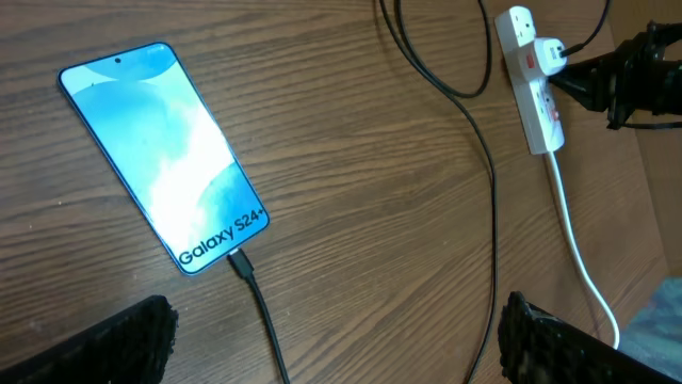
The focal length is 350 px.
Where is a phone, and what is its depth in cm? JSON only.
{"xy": [131, 92], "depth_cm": 23.6}
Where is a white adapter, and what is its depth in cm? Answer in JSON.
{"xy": [531, 60], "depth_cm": 44.9}
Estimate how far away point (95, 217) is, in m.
0.23
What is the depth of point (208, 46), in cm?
27.5
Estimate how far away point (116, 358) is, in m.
0.07
